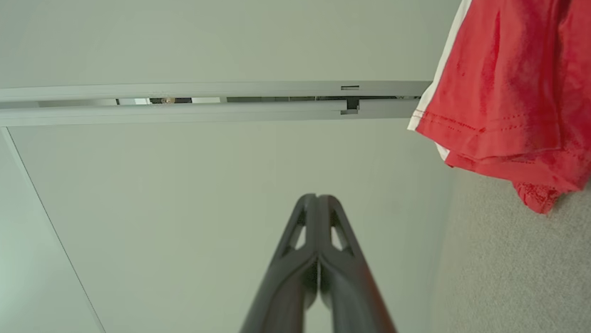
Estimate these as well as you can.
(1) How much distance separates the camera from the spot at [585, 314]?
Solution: around 0.153 meters
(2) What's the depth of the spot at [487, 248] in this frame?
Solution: around 0.238 meters
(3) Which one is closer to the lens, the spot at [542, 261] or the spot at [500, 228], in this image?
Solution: the spot at [542, 261]
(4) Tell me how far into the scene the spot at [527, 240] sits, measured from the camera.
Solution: around 0.194 meters
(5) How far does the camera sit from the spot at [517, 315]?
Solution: around 0.206 meters
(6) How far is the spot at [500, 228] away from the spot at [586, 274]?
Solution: around 0.071 meters
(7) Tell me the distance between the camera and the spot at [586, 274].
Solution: around 0.152 meters
